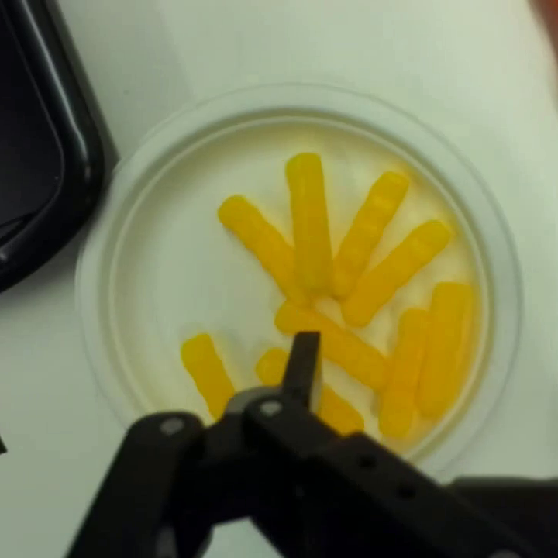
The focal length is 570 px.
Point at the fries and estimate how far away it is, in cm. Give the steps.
Position in the image: (311, 225)
Endpoints: (302, 153), (318, 293)
Size in the image = √((318 − 302)² + (293 − 153)²) = 141 px
Actual size ≈ 5.4 cm
Depth = focal length × actual size / size in the image = 570 × 5.4 / 141 = 21.8 cm
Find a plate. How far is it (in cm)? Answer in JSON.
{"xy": [164, 264], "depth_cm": 23.8}
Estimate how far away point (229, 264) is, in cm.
23.6
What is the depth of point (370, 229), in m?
0.217
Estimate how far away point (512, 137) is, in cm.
21.7
